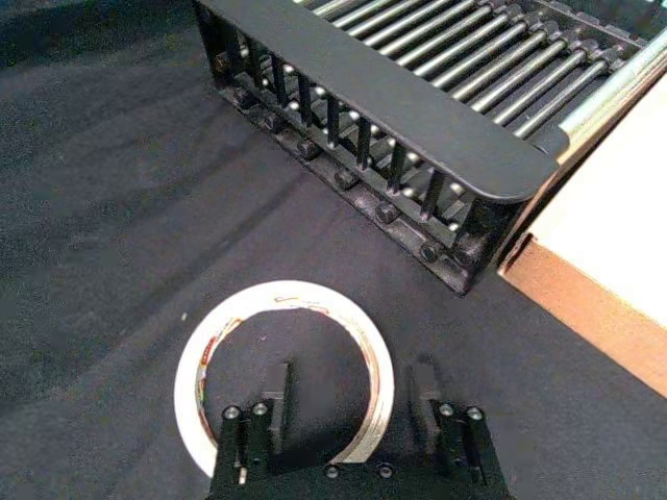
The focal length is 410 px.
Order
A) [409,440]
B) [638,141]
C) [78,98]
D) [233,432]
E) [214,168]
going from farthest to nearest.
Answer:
[78,98]
[214,168]
[638,141]
[409,440]
[233,432]

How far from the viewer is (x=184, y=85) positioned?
0.29 m

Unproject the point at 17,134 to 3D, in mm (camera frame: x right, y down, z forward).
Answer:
(-211, -80, 269)

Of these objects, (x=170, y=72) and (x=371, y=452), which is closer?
(x=371, y=452)

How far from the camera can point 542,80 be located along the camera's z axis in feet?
0.90

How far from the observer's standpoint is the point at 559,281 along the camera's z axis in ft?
0.60

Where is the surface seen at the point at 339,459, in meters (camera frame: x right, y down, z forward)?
(0.001, 0.082, 0.165)

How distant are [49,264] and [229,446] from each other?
14.9 centimetres

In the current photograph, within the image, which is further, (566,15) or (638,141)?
(566,15)

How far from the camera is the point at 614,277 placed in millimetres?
168

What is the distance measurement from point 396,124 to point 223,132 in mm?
161

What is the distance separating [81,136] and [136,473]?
214mm

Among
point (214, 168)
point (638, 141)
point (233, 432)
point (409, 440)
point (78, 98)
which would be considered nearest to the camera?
point (233, 432)

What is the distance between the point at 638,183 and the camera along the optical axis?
0.647 ft

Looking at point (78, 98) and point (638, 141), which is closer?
point (638, 141)

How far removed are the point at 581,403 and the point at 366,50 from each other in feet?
0.58

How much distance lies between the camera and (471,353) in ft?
0.63

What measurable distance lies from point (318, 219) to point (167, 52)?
20.1 centimetres

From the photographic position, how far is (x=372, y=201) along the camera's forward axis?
0.23 metres

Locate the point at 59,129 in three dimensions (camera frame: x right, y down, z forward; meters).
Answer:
(-0.184, -0.085, 0.271)

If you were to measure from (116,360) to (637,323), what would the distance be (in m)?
0.23

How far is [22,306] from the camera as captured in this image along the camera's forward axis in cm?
20.4

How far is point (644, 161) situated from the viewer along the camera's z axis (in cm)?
20.3
